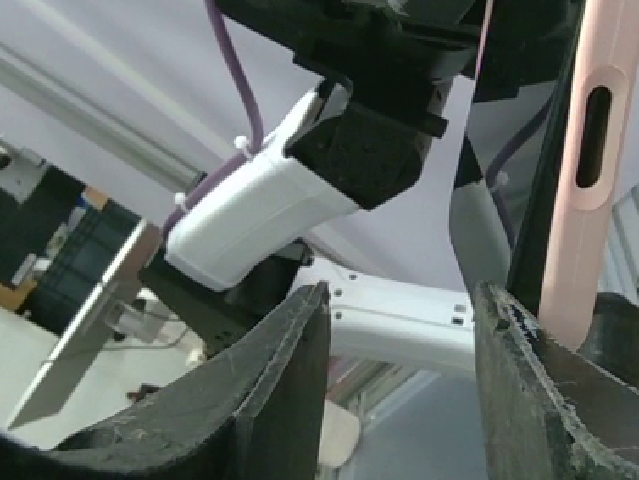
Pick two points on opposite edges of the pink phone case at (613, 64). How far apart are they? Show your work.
Real size ≈ 1.1 cm
Edges: (576, 56), (636, 69)
Size in the image = √((636 − 576)² + (69 − 56)²) = 61 px
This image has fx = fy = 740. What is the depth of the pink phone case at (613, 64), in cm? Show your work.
Depth = focal length × real size ÷ size in the image = 740 × 1.1 ÷ 61 = 13.3 cm
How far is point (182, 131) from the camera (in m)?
0.860
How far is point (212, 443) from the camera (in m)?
0.071
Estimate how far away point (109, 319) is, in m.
1.213
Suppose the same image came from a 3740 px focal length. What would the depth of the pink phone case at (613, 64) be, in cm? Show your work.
Depth = focal length × real size ÷ size in the image = 3740 × 1.1 ÷ 61 = 67.4 cm
